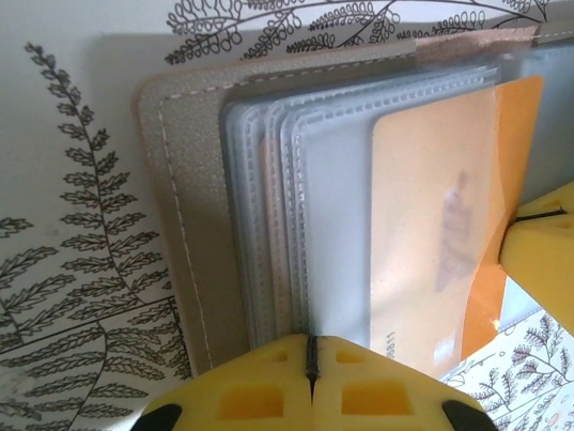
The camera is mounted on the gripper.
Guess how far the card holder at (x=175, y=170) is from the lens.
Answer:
2.9 inches.
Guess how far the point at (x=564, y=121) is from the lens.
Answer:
4.7 inches.
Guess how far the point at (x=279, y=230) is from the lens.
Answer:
3.1 inches.
